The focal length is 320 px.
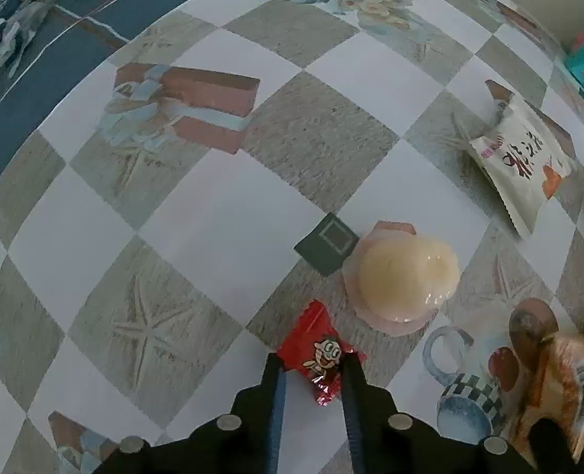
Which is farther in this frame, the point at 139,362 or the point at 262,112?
the point at 262,112

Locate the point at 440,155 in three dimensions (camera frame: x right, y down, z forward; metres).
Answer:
(0.079, -0.046, 0.156)

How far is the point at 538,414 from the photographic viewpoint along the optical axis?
108 mm

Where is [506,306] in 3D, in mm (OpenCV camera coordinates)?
(114, 33, 138)

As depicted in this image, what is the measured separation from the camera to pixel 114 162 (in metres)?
0.142

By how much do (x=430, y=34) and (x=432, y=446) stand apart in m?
0.247

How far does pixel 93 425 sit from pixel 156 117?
15.7 cm

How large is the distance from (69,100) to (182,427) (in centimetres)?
19.7

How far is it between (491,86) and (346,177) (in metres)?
0.145

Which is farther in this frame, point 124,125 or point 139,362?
point 124,125

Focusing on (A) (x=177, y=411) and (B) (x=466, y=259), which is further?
(B) (x=466, y=259)

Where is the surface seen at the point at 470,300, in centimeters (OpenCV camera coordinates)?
(8.8, 2.9, 13.7)

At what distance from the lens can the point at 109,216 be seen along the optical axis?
5.30 inches

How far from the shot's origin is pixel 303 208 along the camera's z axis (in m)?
0.142

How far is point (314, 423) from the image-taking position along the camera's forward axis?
11.9cm

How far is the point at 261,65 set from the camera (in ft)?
0.529

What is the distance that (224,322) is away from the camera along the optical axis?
12.7cm

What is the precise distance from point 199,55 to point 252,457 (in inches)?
7.66

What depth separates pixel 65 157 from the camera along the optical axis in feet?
0.462

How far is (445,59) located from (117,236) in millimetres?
227

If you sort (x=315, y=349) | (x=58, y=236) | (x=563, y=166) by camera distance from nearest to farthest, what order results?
1. (x=315, y=349)
2. (x=58, y=236)
3. (x=563, y=166)

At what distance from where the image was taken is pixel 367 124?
0.156m

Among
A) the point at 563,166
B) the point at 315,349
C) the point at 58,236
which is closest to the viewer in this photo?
the point at 315,349
